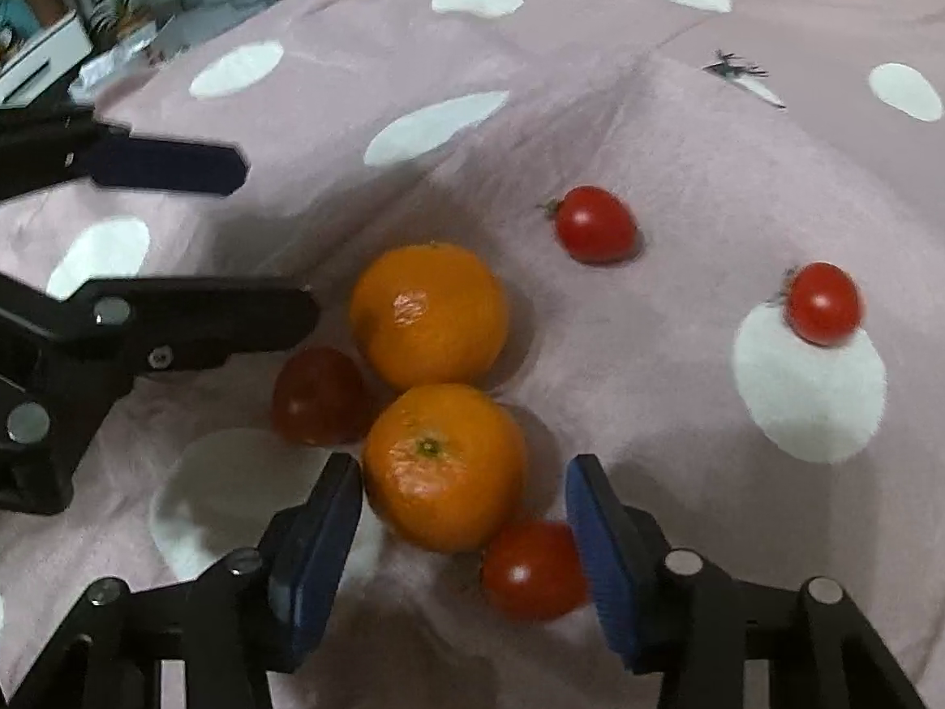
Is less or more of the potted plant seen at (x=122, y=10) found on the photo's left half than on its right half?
More

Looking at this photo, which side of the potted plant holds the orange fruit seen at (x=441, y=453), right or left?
Right

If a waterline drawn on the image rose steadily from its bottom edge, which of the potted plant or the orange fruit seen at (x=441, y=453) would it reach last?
The potted plant

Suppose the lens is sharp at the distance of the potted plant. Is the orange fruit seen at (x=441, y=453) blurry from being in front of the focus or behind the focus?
In front of the focus

